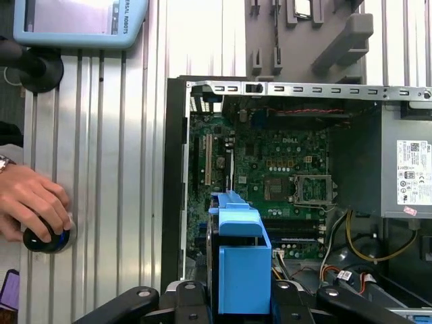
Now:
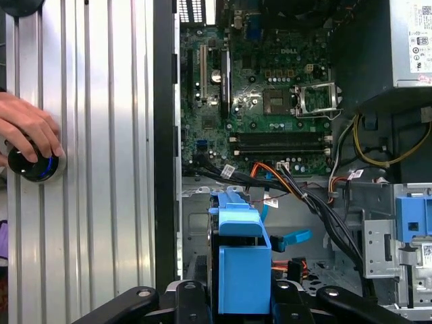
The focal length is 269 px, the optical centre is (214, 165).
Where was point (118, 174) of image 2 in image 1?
[124, 246]
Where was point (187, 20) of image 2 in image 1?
[195, 110]
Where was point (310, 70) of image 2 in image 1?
[308, 161]
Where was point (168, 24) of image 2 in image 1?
[178, 156]
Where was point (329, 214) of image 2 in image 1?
hidden
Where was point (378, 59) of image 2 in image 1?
[370, 181]
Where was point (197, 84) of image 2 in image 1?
[202, 169]
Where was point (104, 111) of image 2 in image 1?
[113, 186]
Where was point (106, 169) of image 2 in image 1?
[113, 242]
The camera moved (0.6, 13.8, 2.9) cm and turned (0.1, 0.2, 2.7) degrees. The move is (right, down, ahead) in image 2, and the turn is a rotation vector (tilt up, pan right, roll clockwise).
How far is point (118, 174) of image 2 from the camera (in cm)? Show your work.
Match in image 1: (124, 246)
Lens distortion: small
With the camera's turn undone = (124, 246) rotated by (-0.1, -0.2, -2.7) degrees = (127, 251)
Disparity in y = 251 - 174 = 77 px
Pixels from centre = 251 - 165 = 86 px
Depth = (focal length * move down - pixels from centre * move ahead) / disparity = (269 * 13.8 - 86 * 2.9) / 77 = (3712.2 - 249.4) / 77 = 3462.8 / 77 = 45.0 cm
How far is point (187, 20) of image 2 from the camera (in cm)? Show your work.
Match in image 1: (195, 110)
Lens distortion: small
With the camera's turn undone = (195, 110) rotated by (-0.1, -0.2, -2.7) degrees = (192, 111)
Disparity in y = 111 - 20 = 91 px
Pixels from centre = 111 - 165 = -54 px
Depth = (focal length * move down - pixels from centre * move ahead) / disparity = (269 * 13.8 - (-54) * 2.9) / 91 = (3712.2 - (-156.6)) / 91 = 3868.8 / 91 = 42.5 cm
